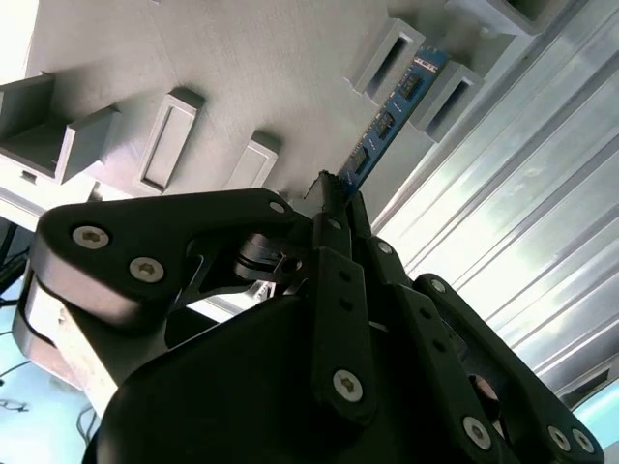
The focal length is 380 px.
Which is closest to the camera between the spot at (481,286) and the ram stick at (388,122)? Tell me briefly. Closer: the ram stick at (388,122)
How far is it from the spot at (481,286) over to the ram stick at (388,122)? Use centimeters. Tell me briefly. About 17.4 cm apart.
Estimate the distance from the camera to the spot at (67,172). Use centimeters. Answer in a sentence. It's roughly 18.8 cm from the lens.
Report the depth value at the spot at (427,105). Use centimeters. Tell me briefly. 18.4 cm, roughly.
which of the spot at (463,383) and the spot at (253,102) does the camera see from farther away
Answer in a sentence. The spot at (253,102) lies farther out.
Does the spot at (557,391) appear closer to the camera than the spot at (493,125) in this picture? No
